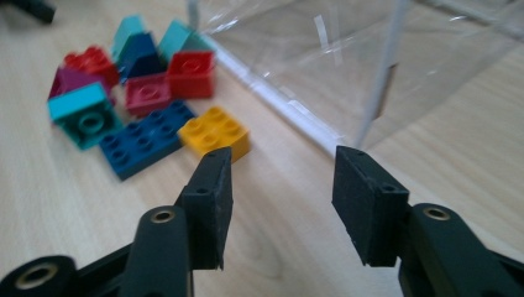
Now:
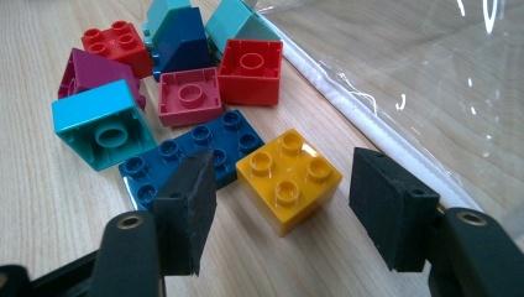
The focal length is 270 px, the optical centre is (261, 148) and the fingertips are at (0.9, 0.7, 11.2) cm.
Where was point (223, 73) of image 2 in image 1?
[170, 75]
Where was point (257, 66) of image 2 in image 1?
[195, 69]
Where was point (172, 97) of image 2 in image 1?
[135, 95]
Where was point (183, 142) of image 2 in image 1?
[143, 123]
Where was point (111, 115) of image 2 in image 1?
[90, 107]
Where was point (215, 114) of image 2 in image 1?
[166, 104]
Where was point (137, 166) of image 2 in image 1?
[110, 140]
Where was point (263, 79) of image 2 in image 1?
[200, 77]
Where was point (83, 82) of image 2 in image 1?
[69, 86]
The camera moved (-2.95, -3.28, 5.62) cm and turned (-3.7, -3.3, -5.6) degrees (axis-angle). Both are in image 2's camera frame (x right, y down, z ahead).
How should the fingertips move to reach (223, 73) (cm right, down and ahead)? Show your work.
In image 1: (170, 75)
Lens distortion: small
Corrected for the turn = (170, 75) rotated by (3.7, 3.3, 5.6) degrees = (194, 49)
Parallax in x = 194 − 223 = -29 px
Pixels from centre = 194 − 261 = -67 px
Depth = (focal length × move right − pixels from centre × move ahead) ÷ parallax = (270 × (-2.95) − (-67) × 5.62) ÷ (-29) = (-796.5 − (-376.54)) ÷ (-29) = -419.96 ÷ (-29) = 14.5 cm
Right of the camera = (x − centre x) × depth ÷ focal length = (223 − 261) × 14.5 ÷ 270 = -2.0 cm
Down from the camera = (y − centre y) × depth ÷ focal length = (73 − 148) × 14.5 ÷ 270 = -4.0 cm
Offset = (right, down, depth) − fingertips = (-2.0, -4.0, 14.5) − (0.9, 0.7, 11.2) = (-2.9, -4.7, 3.3) cm
Between the fingers? no
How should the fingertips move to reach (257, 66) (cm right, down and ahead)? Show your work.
In image 1: (195, 69)
Lens distortion: small
Corrected for the turn = (195, 69) rotated by (3.7, 3.3, 5.6) degrees = (219, 45)
Parallax in x = 219 − 257 = -38 px
Pixels from centre = 219 − 261 = -42 px
Depth = (focal length × move right − pixels from centre × move ahead) ÷ parallax = (270 × (-2.95) − (-42) × 5.62) ÷ (-38) = (-796.5 − (-236.04)) ÷ (-38) = -560.46 ÷ (-38) = 14.7 cm
Right of the camera = (x − centre x) × depth ÷ focal length = (257 − 261) × 14.7 ÷ 270 = -0.2 cm
Down from the camera = (y − centre y) × depth ÷ focal length = (66 − 148) × 14.7 ÷ 270 = -4.5 cm
Offset = (right, down, depth) − fingertips = (-0.2, -4.5, 14.7) − (0.9, 0.7, 11.2) = (-1.1, -5.2, 3.5) cm
Between the fingers? no
